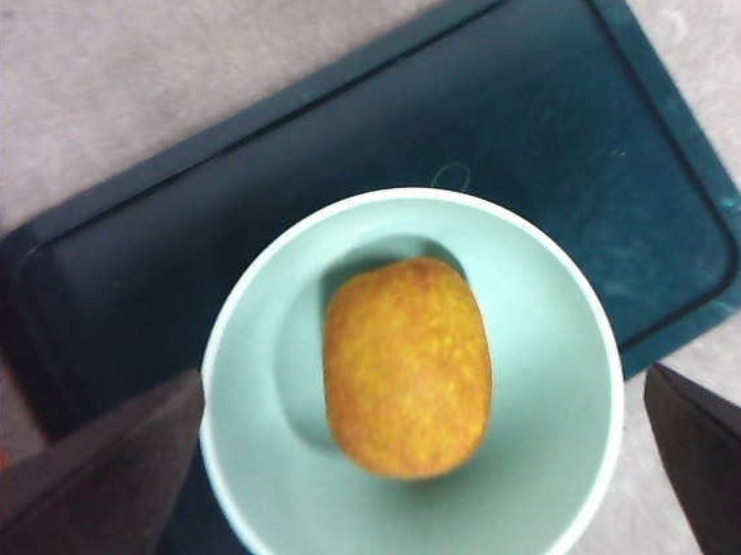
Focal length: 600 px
camera to the pale teal bowl distance pls
[A] 46 mm [B] 95 mm [C] 195 mm
C
Depth estimate for the golden fruit, please.
[A] 266 mm [B] 376 mm [C] 188 mm
C
Would a ruler show the golden fruit as wider than 20 mm?
[A] No [B] Yes
B
